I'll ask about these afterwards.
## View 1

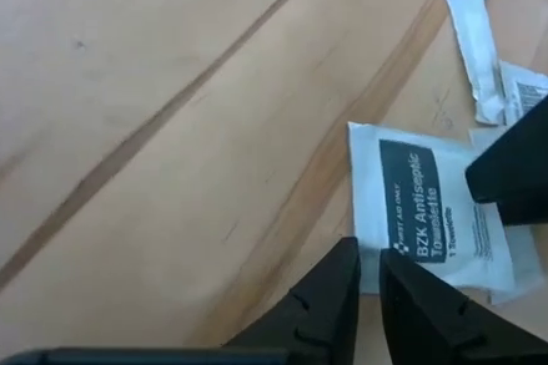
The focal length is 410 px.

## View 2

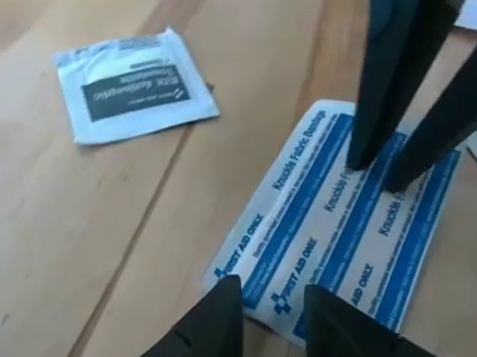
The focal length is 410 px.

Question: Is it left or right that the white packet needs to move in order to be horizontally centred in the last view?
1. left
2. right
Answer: 2

